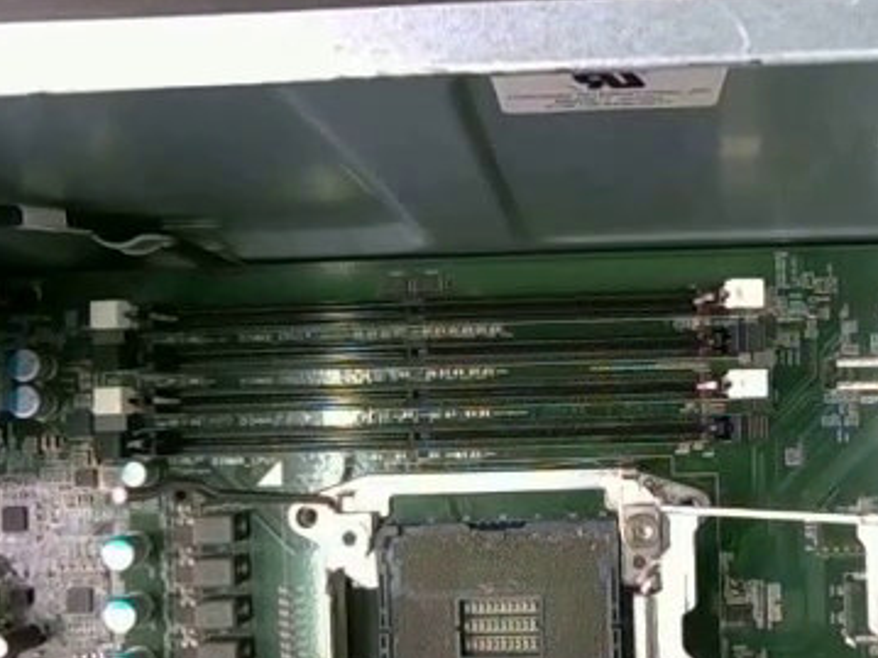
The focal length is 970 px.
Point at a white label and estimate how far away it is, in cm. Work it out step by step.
Location: (600, 91)
Edge pixels: (498, 94), (723, 87)
Size in pixels = sqrt((723 - 498)^2 + (94 - 87)^2) = 225 px
Physical size ≈ 3.0 cm
Distance = focal length * physical size / size in pixels = 970 * 3.0 / 225 = 12.9 cm
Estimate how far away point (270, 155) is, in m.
0.158
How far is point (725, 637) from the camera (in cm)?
23.6
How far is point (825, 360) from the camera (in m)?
0.236
